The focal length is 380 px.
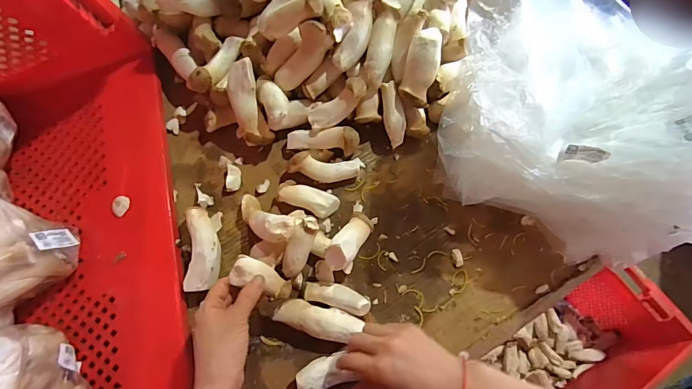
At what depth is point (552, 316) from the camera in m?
1.165

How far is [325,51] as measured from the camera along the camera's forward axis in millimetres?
525

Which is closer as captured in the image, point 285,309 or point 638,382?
point 285,309

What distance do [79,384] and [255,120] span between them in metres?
0.395

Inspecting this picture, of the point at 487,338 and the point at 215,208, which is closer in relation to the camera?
the point at 487,338

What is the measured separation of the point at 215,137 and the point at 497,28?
0.417m

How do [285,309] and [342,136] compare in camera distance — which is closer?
[285,309]

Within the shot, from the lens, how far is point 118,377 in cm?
47.7

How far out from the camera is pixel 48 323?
506mm

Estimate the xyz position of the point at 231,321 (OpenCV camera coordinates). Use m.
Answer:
(-0.119, 0.133, 0.398)

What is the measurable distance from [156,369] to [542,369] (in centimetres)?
108.1

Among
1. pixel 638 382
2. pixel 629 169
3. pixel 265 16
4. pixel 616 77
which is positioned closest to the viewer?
pixel 629 169

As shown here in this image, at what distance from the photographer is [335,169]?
552 millimetres

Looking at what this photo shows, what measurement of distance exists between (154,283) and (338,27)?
41.6 cm

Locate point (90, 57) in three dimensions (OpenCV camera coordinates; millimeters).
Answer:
(-363, -194, 543)

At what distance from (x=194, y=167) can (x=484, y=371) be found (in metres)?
0.467

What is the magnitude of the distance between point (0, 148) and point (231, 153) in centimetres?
30.2

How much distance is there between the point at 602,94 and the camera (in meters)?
0.457

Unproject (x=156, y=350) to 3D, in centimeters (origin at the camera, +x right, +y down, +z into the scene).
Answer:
(-23.7, 19.5, 47.9)

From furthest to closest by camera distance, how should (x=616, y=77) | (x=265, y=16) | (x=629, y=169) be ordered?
1. (x=265, y=16)
2. (x=616, y=77)
3. (x=629, y=169)

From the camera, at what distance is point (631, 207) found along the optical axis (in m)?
0.415

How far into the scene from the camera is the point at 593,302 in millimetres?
1135

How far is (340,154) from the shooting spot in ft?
1.880
